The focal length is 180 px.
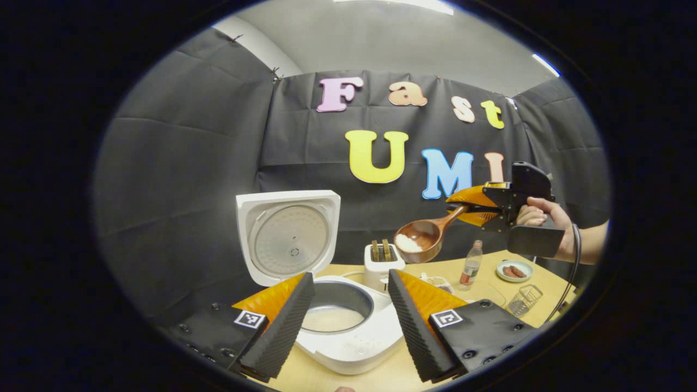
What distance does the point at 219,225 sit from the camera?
0.673 metres

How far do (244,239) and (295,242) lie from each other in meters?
0.138

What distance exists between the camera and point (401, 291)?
103 mm

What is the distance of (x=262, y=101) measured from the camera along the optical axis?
864 mm

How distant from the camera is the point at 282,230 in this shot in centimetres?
34.8

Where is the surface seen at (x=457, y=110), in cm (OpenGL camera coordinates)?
(74.1, 68.3, -86.7)

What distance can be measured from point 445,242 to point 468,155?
640 millimetres

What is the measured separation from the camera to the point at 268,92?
2.929 feet

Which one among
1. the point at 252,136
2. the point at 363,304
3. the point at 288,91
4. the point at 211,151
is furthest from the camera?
the point at 288,91

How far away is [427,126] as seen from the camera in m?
0.906

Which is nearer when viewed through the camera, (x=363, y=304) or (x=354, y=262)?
(x=363, y=304)

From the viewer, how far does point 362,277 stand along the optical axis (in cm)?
74.4

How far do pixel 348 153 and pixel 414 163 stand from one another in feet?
1.243

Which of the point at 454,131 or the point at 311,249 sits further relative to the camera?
the point at 454,131

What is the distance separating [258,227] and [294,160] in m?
0.740

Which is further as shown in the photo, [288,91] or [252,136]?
[288,91]

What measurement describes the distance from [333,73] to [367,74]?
245mm

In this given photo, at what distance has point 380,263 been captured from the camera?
55.3 cm

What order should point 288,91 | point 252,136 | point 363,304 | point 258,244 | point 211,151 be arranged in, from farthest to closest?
1. point 288,91
2. point 252,136
3. point 211,151
4. point 363,304
5. point 258,244

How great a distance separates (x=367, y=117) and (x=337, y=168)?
0.405m

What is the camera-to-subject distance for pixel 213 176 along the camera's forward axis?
637 millimetres

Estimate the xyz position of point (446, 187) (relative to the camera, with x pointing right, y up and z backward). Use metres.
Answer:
(0.577, 0.077, -0.915)

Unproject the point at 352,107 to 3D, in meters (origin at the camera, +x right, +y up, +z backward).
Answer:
(0.022, 0.641, -0.944)
